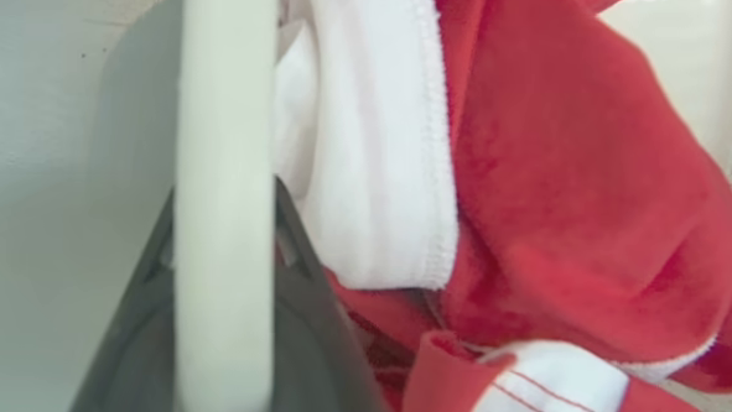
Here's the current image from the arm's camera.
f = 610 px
Query: Please estimate how far the surface at 486,287 lies from the surface at 562,202. Round it.
Result: around 0.03 m
Query: Please estimate how far the surface at 1,173 lies from the surface at 691,102. Round it.
Result: around 0.29 m
Query: Please estimate how far the surface at 619,228 lies from the surface at 545,330. Round it.
Result: around 0.03 m
Query: the depth at the surface at 554,87? Round it.
Result: around 0.15 m
Query: Need the camera-distance difference: the surface at 691,102 minus the surface at 1,173. Round it.
Result: around 0.13 m
Query: Tell me the distance between the camera and the surface at 562,202. Round it.
Result: around 0.15 m
Query: Let me know the depth of the surface at 486,287. Round it.
Result: around 0.16 m
